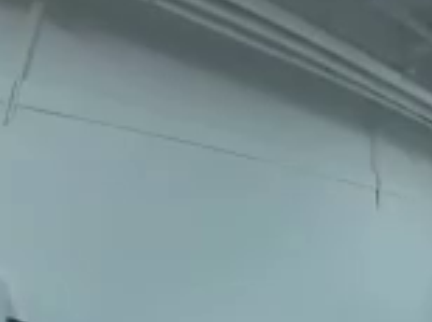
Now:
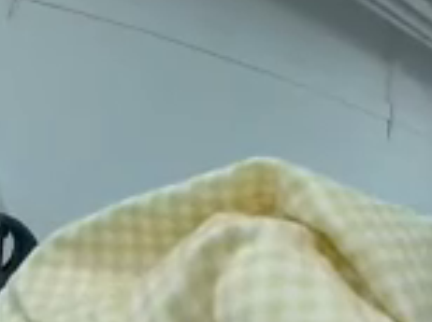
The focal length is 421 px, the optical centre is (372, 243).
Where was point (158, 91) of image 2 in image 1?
[152, 186]
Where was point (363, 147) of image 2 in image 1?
[354, 218]
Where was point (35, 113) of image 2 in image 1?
[36, 216]
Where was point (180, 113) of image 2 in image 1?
[175, 205]
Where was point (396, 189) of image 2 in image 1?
[391, 255]
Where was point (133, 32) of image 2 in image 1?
[124, 132]
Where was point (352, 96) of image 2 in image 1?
[338, 171]
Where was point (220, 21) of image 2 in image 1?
[205, 113]
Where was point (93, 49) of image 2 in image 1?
[88, 151]
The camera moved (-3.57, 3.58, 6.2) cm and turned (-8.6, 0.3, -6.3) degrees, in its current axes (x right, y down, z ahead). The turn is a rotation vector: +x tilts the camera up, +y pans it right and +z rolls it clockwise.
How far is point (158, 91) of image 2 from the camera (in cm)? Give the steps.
Same point in image 1: (152, 186)
Lens distortion: too large to triangulate
Depth by eye ≈ 186.7 cm
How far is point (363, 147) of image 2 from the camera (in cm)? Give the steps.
Same point in image 1: (354, 218)
Lens distortion: small
Without the rotation = (354, 218) rotated by (8.6, -0.3, 6.3) degrees = (358, 152)
Parallax in x = 358 - 363 = -5 px, too small to triangulate
Depth by eye ≈ 291.1 cm
